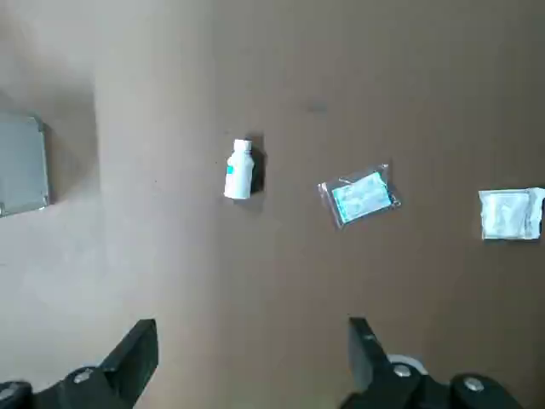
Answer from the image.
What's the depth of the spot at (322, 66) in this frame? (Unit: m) 0.558
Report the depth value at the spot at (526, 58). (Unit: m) 0.549
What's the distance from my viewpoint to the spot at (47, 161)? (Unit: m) 0.594
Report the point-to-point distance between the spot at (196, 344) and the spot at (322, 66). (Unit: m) 0.569
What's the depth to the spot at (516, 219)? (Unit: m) 0.594
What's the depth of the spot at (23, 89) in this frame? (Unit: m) 0.575
